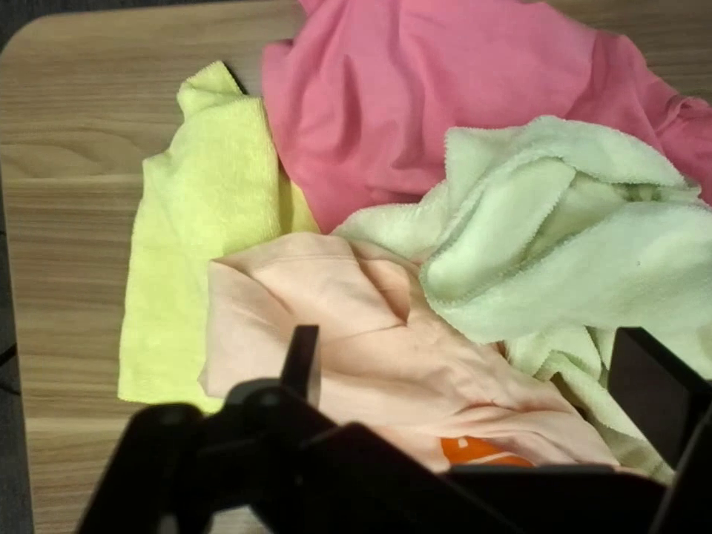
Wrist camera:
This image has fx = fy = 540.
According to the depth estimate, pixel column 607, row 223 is 0.24 meters from the camera.
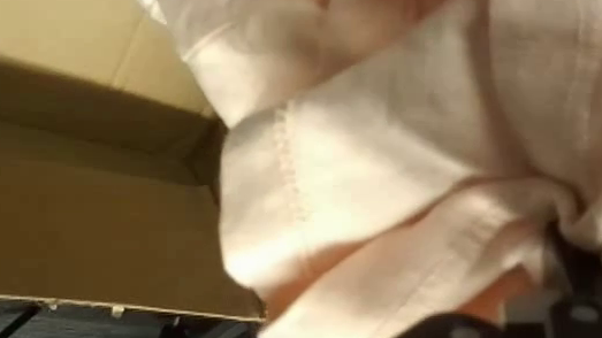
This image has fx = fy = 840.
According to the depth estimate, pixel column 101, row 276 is 0.67 meters from the camera.
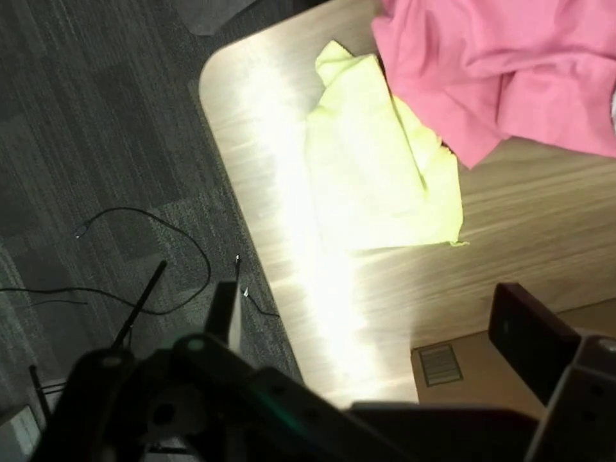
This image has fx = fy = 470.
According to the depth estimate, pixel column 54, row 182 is 1.36 meters from the camera.
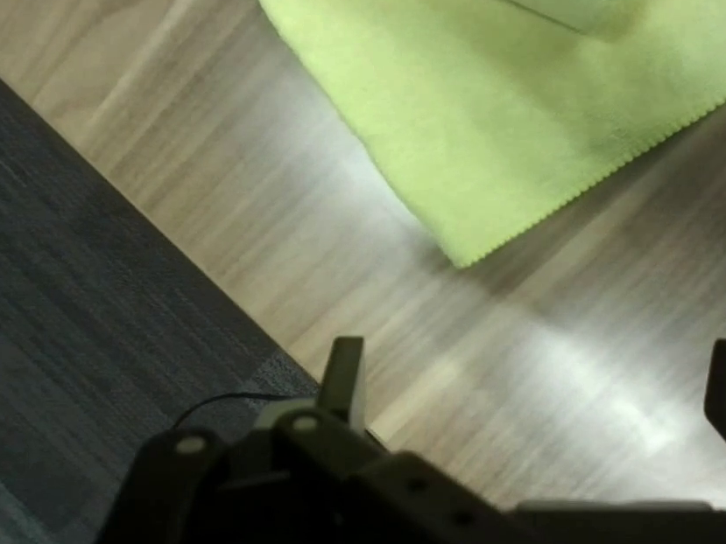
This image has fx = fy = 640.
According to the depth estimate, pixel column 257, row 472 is 0.11 meters from the camera.
